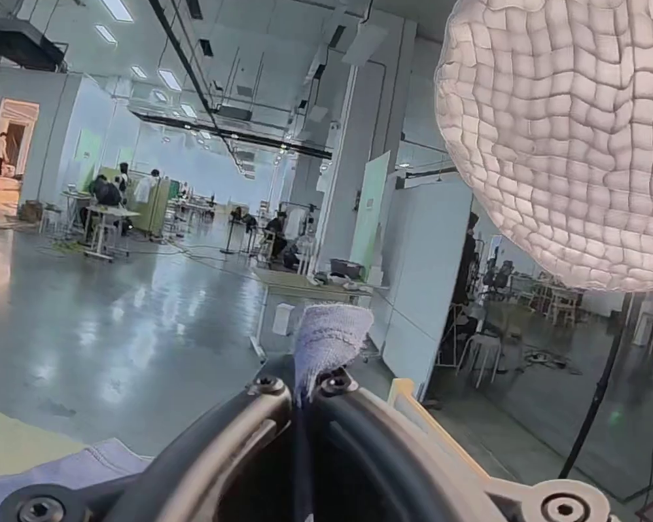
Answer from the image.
1. Work out how far the spot at (279, 44) is from the camera's viewpoint. A rough figure will do. Write numbers in words.
seven hundred twelve centimetres
2. Could you estimate how far the spot at (384, 106) is from the camera? A rough figure will do. Write numbers in words.
five hundred ninety-nine centimetres
3. Which of the spot at (63, 233) and the spot at (564, 103) is the camera farther from?
the spot at (63, 233)
4. between the spot at (65, 277) and the spot at (475, 27) which is further from camera
the spot at (65, 277)
5. What depth would a depth sensor at the camera report for the spot at (300, 40)? A rough figure will do. Write numbers in words.
six hundred eighty-three centimetres
6. How far apart are the spot at (300, 40) and the spot at (564, 103) in real space, point to point? A rough figure will do. Write numbers in words.
seven hundred sixty-one centimetres
